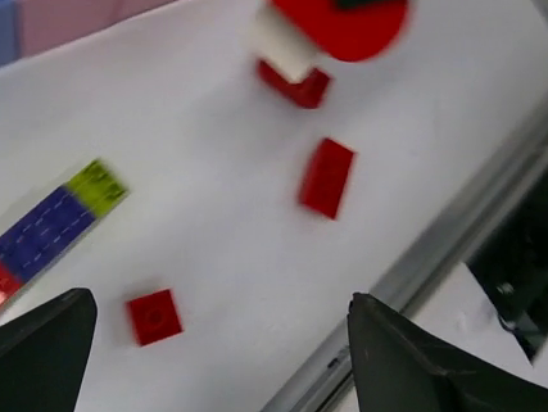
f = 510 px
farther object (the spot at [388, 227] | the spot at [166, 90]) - The spot at [388, 227].
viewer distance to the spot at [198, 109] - 40.1 centimetres.
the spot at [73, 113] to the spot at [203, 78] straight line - 10.7 centimetres.
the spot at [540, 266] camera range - 51.4 centimetres.
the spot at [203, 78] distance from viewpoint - 40.9 centimetres.
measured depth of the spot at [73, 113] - 35.7 centimetres.
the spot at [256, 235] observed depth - 39.9 centimetres.
